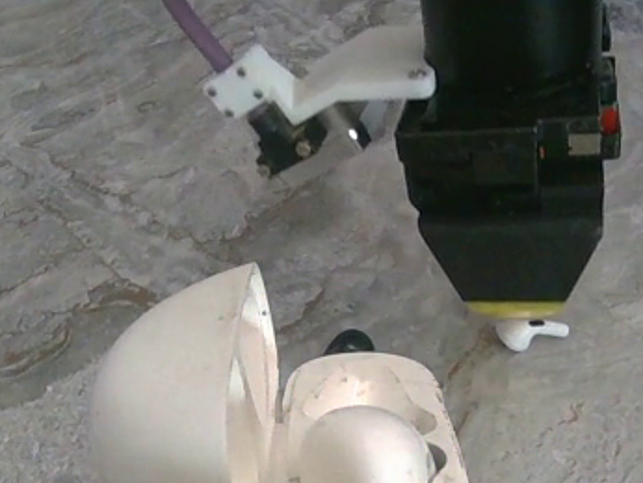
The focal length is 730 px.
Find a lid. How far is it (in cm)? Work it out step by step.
Pixel: (184, 392)
Endpoints: (91, 417), (271, 425)
Size in the image = sqrt((271 - 91)^2 + (425 - 417)^2) = 180 px
Physical size ≈ 1.7 cm
Distance = focal length * physical size / size in the image = 730 * 1.7 / 180 = 6.9 cm
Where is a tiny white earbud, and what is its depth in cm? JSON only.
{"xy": [367, 467], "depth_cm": 6.6}
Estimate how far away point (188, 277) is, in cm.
34.5
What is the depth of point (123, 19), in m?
0.557
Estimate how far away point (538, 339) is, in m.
0.320
